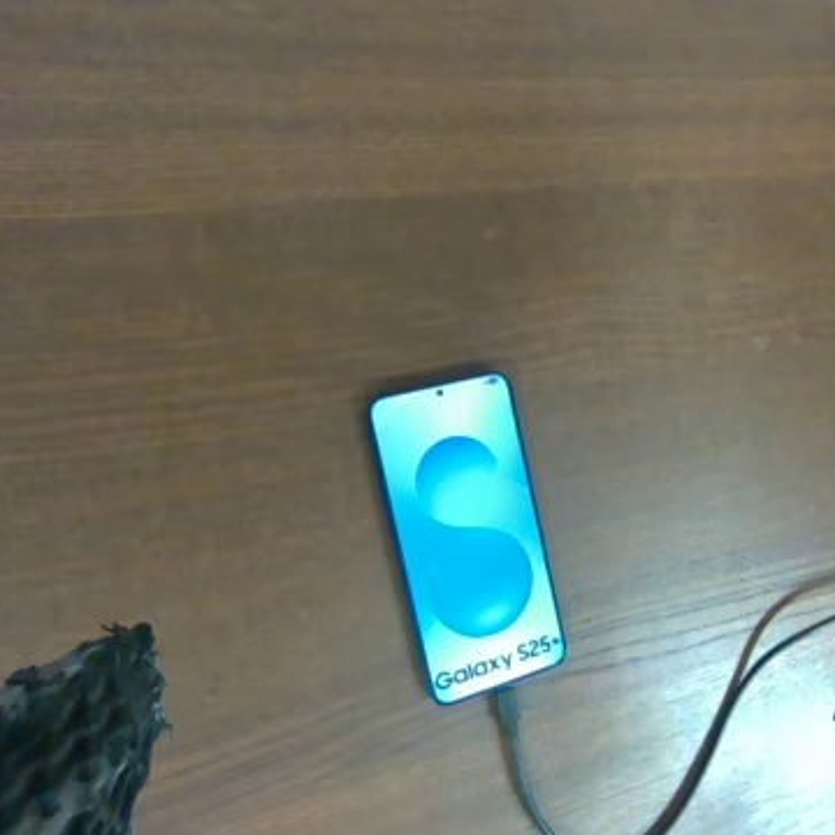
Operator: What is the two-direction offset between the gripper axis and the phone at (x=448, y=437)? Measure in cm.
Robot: 3 cm to the left, 10 cm down
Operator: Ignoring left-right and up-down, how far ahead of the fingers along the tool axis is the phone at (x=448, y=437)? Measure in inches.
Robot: ~10 in
